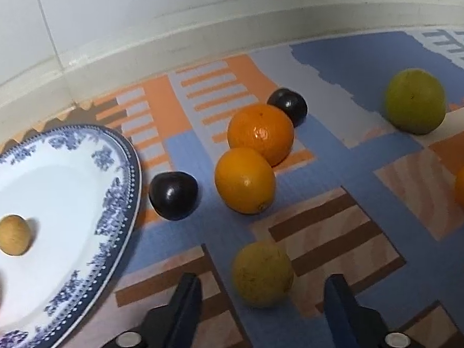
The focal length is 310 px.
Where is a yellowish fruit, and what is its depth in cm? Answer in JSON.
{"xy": [261, 268], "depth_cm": 12.6}
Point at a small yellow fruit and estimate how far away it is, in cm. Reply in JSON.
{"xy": [15, 240], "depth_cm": 14.9}
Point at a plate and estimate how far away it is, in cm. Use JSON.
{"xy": [71, 180], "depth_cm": 19.9}
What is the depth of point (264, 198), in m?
0.161
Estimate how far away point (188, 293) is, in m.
0.097
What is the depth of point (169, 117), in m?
0.247
